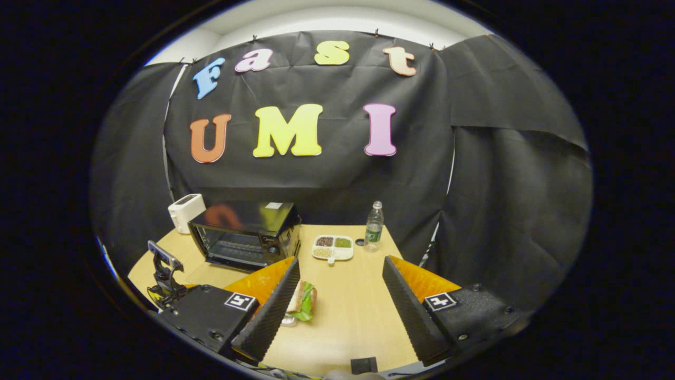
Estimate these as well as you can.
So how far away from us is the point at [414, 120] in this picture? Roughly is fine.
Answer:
29 in
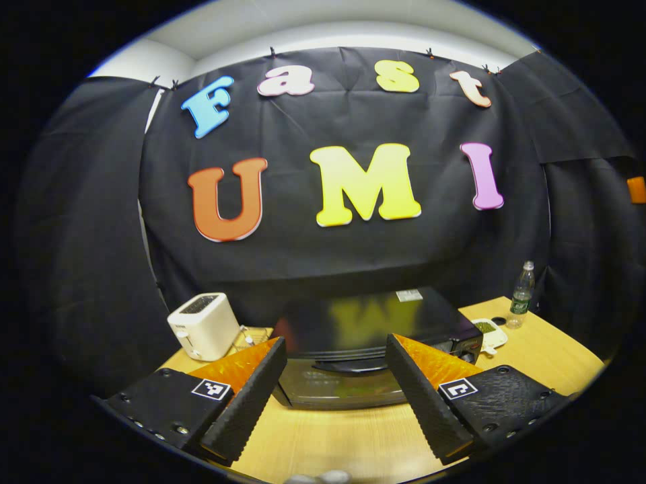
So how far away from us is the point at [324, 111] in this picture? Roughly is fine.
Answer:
24 in
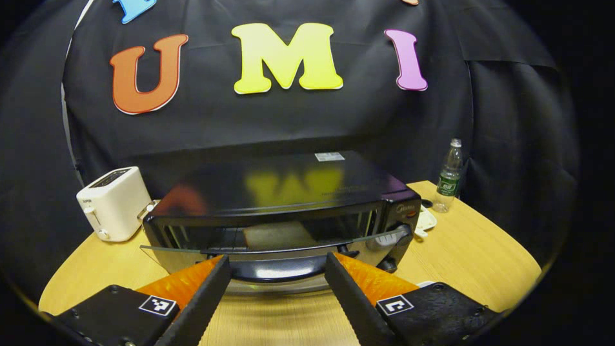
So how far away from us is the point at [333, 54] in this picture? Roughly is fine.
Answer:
21 in
